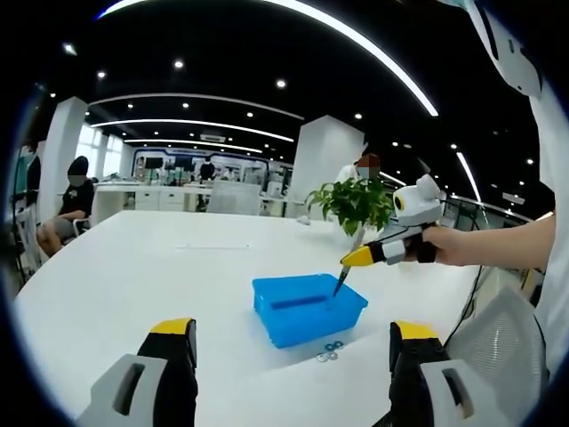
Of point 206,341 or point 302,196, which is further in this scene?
point 302,196

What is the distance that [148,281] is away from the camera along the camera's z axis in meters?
0.294

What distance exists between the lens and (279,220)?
1.212m

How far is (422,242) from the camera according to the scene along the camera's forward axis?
0.769 feet

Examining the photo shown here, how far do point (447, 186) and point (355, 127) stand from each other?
11.004 ft

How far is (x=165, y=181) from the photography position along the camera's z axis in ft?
13.900

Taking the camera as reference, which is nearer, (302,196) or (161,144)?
(302,196)

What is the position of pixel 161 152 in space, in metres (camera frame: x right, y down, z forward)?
(-3.864, -2.293, 4.086)

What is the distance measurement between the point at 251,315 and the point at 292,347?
0.093 metres

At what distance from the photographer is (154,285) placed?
0.290m

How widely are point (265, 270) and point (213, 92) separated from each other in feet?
12.262

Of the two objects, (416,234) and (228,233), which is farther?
(228,233)

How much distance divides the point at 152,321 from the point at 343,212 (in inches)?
29.41

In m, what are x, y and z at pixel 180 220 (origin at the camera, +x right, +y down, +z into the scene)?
(-0.558, -0.055, 0.795)

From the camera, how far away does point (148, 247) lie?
1.429 feet

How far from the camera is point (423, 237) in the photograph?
230mm

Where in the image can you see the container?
(309,314)

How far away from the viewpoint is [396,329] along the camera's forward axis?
0.087 meters
